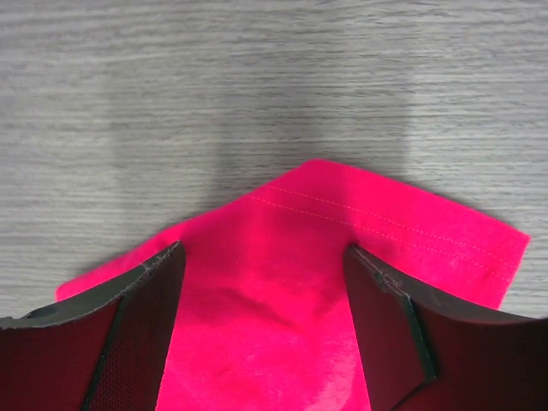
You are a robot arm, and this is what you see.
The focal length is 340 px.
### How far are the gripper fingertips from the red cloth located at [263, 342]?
51 millimetres.

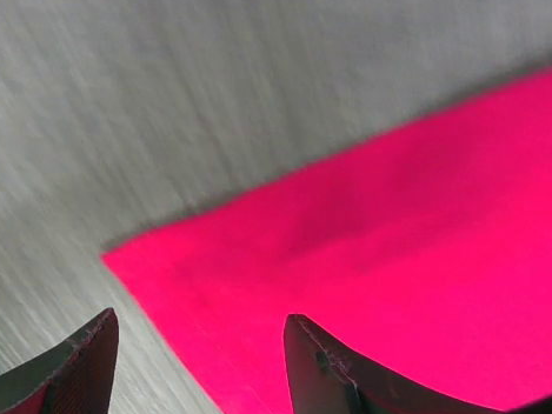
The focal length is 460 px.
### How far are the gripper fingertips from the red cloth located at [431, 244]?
86 millimetres.

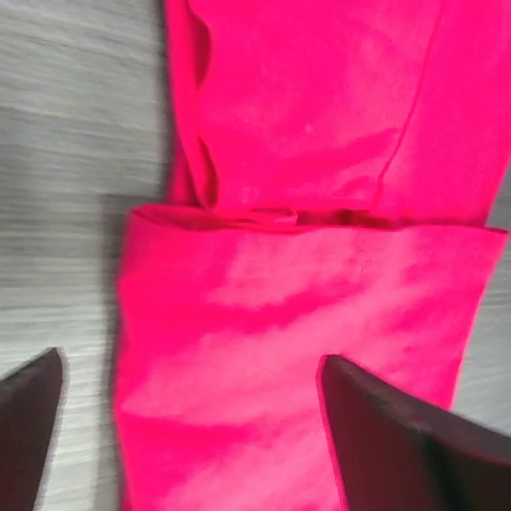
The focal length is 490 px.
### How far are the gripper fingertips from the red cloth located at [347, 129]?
136 millimetres.

